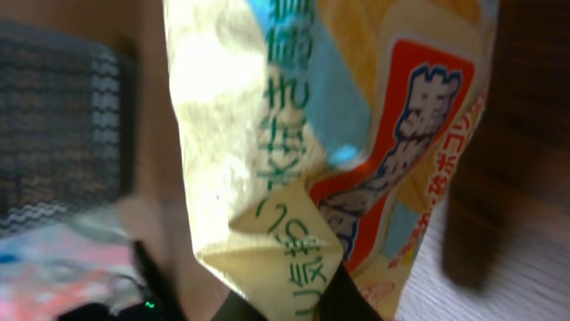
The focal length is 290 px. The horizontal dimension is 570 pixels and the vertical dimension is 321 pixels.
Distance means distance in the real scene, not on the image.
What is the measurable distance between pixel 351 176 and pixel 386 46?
3.5 cm

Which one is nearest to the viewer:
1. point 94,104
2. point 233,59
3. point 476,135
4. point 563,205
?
point 233,59

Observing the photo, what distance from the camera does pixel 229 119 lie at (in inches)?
2.71

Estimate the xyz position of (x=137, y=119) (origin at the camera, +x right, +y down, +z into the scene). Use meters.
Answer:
(-0.306, -0.083, 0.608)

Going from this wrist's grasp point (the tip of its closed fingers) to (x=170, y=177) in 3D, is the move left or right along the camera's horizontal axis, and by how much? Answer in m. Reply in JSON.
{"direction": "left", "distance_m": 0.189}

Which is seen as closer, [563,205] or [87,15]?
[563,205]

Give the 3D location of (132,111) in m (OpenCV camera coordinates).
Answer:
(-0.312, -0.098, 0.598)

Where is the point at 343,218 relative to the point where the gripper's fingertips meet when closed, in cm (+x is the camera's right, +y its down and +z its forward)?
(2.1, -1.5, 0.2)

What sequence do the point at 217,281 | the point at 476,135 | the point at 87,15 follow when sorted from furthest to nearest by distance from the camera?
the point at 87,15
the point at 217,281
the point at 476,135

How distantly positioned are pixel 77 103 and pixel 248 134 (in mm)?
609

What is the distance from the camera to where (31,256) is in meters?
0.883

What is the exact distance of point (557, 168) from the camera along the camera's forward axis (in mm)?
124

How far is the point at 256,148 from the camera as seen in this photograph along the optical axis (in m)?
0.066

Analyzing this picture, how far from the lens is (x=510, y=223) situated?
0.454 ft

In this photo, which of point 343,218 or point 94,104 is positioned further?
point 94,104

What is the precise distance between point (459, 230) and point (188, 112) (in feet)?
0.505

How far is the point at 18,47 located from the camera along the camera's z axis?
460 mm

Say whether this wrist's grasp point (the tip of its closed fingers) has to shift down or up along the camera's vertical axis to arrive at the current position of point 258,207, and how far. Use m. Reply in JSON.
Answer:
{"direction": "up", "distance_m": 0.024}

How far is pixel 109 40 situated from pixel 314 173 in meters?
0.885

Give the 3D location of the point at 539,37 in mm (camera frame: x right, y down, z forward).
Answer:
(113, -53, 126)

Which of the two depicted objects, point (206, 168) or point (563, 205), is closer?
point (206, 168)

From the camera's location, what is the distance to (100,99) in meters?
0.553

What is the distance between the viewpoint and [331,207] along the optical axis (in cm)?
9.0

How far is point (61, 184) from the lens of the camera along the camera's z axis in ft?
1.912

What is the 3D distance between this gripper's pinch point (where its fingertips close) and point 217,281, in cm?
32.9

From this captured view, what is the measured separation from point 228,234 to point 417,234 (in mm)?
107

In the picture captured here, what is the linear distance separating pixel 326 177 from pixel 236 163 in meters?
0.023
